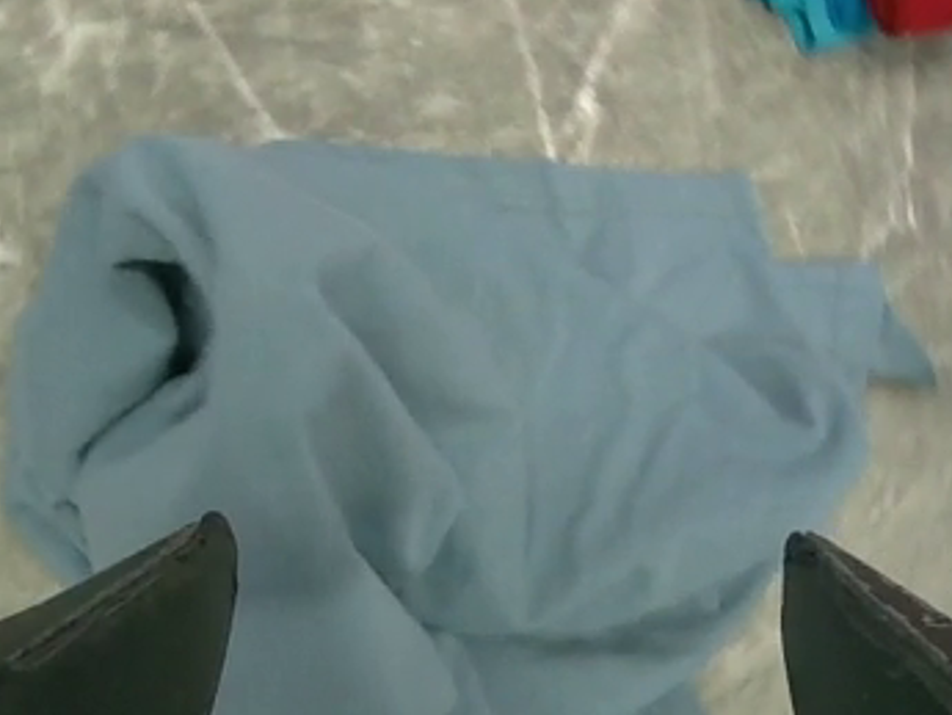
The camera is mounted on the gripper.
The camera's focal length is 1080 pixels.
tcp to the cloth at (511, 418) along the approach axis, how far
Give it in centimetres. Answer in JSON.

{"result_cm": 16.3}

